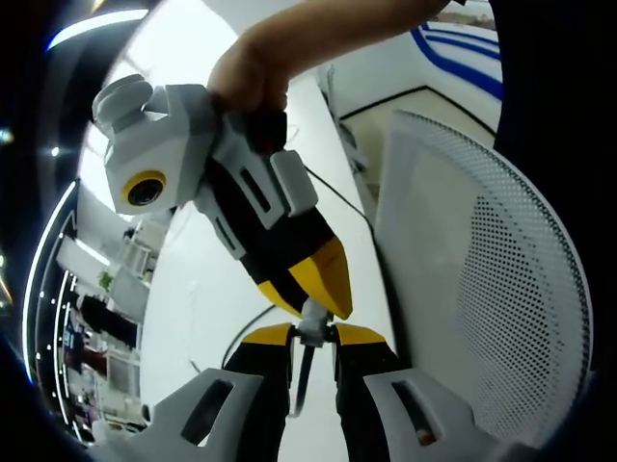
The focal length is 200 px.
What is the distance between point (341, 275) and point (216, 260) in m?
0.585

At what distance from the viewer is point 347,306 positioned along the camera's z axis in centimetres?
10.6

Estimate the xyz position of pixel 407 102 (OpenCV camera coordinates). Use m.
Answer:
(1.029, -1.402, 1.687)

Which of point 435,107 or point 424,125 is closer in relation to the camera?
point 424,125

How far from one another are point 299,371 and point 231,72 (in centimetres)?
39.5

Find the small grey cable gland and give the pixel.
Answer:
(310,330)

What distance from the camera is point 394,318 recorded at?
27.3cm

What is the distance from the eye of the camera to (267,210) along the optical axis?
0.324 feet

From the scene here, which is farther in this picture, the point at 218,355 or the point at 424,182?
the point at 218,355

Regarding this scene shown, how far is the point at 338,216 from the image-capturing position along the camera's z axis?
426 millimetres

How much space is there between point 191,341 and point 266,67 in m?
0.666

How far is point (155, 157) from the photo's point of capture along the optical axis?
0.070 metres

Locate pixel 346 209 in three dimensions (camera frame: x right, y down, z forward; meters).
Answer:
(0.074, -0.049, 0.425)

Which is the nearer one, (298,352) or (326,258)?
(326,258)

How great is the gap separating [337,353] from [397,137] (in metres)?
0.204

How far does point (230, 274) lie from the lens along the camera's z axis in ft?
1.696

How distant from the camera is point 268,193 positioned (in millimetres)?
92

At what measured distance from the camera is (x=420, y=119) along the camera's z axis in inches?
5.41
